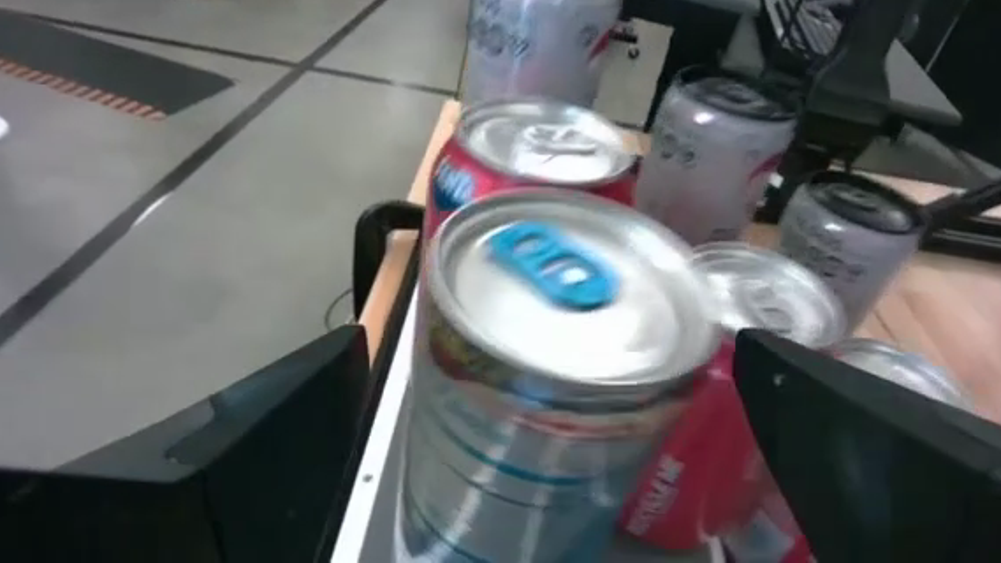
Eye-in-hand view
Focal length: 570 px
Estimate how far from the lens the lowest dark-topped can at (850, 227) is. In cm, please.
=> roughly 25.1 cm
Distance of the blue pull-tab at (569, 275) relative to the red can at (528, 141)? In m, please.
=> roughly 0.074 m
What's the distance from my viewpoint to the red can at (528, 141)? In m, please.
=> roughly 0.165 m
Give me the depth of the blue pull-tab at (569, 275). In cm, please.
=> roughly 10.0 cm
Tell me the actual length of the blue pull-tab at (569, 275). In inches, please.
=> roughly 0.9 in
